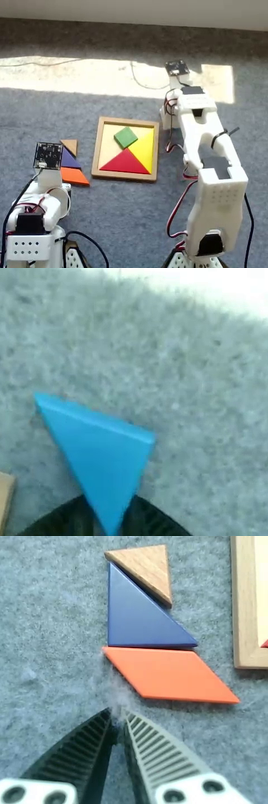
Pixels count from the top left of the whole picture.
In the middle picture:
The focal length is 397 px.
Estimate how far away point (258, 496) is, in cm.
11.8
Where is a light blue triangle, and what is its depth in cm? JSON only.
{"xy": [95, 452], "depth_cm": 10.3}
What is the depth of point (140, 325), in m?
0.11
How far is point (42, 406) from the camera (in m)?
0.10
